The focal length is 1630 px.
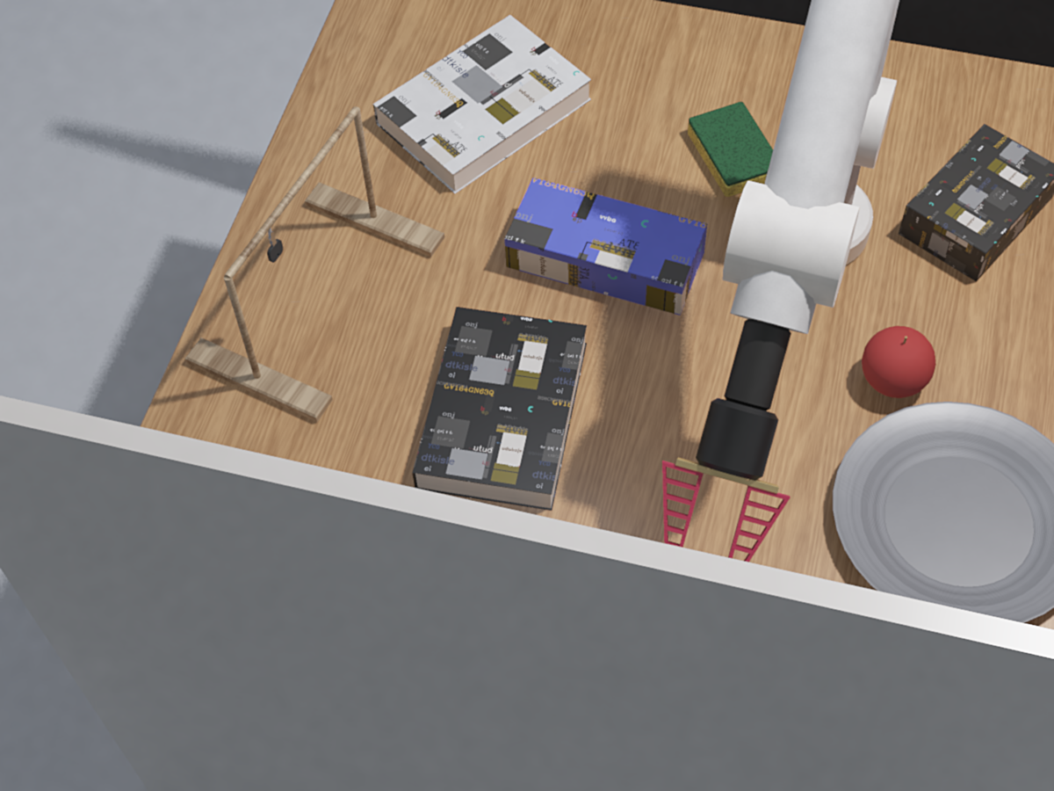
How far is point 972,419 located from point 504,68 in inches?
26.03

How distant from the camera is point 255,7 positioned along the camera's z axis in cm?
300.2

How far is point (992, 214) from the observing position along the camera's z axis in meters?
1.713

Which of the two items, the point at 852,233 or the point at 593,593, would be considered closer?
the point at 593,593

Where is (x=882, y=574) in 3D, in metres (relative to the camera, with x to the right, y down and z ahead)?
(0.333, 0.168, 1.530)

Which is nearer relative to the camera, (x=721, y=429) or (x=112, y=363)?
(x=721, y=429)

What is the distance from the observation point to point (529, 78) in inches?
73.08

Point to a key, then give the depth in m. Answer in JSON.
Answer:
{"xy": [274, 248], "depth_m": 1.588}

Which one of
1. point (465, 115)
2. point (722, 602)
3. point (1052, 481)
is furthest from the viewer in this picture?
point (465, 115)

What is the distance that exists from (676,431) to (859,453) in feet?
0.594

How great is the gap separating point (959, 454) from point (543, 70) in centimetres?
64.3

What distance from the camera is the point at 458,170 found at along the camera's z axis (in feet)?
5.871

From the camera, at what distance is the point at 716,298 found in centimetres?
172.6

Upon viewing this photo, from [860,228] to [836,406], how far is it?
206 mm

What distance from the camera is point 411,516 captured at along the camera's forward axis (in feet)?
3.747

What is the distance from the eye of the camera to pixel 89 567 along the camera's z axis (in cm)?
138.5

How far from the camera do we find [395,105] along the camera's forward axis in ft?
6.033

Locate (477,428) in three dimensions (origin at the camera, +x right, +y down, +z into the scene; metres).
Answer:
(-0.049, 0.032, 1.608)
